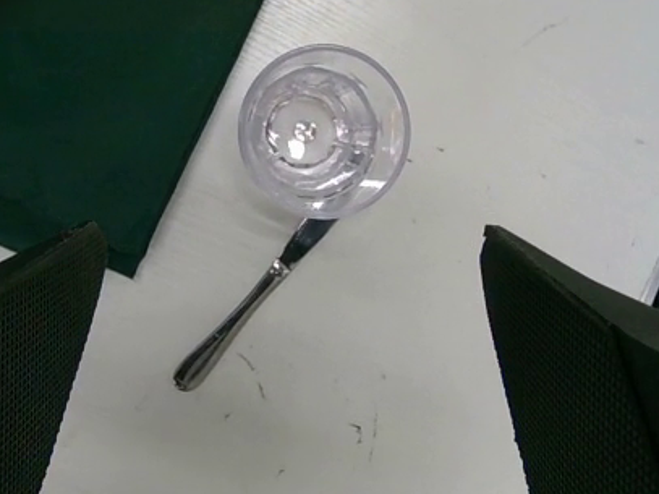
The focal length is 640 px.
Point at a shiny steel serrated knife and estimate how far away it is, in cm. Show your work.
Pixel: (196, 366)
Edges: (179, 387), (318, 221)
Size in the image = sqrt((318 - 179)^2 + (387 - 221)^2) = 217 px
True size: about 13.3 cm
Distance from the camera = focal length * true size / size in the image = 640 * 13.3 / 217 = 39.2 cm
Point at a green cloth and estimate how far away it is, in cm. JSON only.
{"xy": [17, 80], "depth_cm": 35.6}
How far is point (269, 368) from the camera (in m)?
0.397
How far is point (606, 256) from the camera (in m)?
0.428
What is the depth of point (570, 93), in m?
0.416
